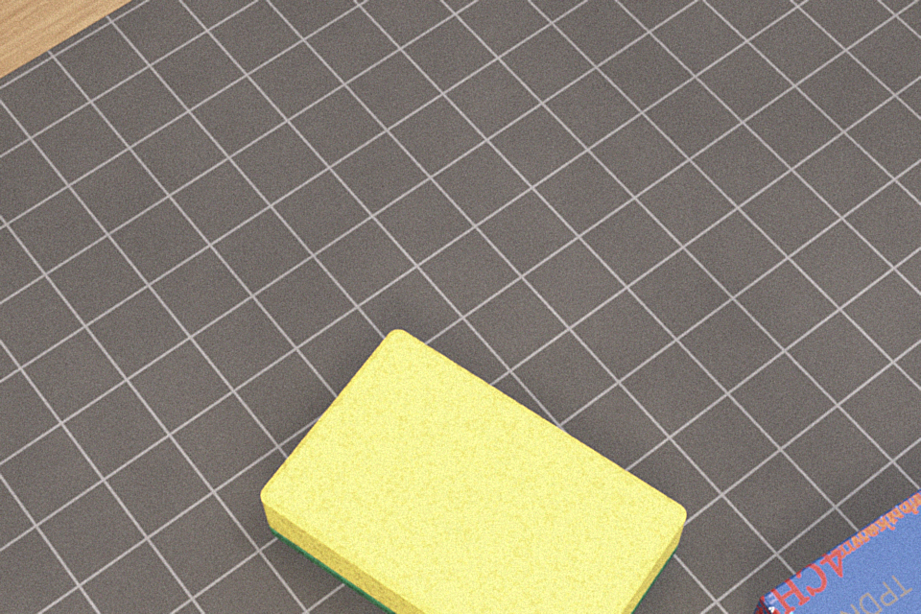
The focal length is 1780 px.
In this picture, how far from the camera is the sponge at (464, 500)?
20.0 inches.

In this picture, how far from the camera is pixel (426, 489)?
20.1 inches.

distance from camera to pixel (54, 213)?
23.1 inches.

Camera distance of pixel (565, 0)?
24.7 inches.

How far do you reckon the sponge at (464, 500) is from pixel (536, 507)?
0.8 inches.

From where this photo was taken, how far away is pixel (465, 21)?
24.5 inches.

